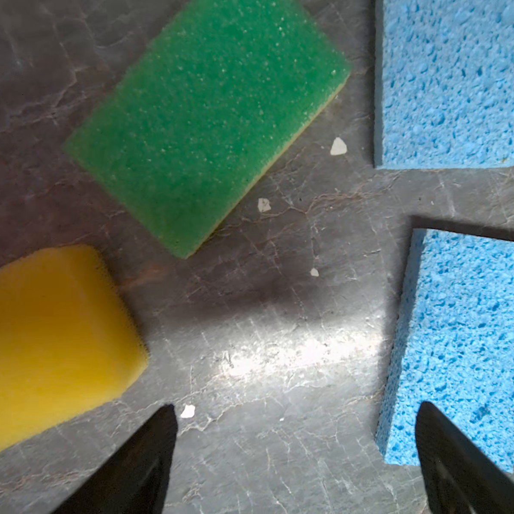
Question: If you average the pixel positions of the thick yellow sponge at column 20, row 350 and the half-hidden blue sponge at column 480, row 284, is the result to the right or left of the thick yellow sponge at column 20, row 350?
A. left
B. right
Answer: B. right

Question: Between saying the thick yellow sponge at column 20, row 350 is on the photo's right and saying it is on the photo's left, which is the mistake, the second or the first?
A. the first
B. the second
Answer: A. the first

Question: Should someone behind the camera, looking the same way, grab the half-hidden blue sponge at column 480, row 284 with their left or right hand to avoid reaching across their body?
A. left
B. right
Answer: B. right

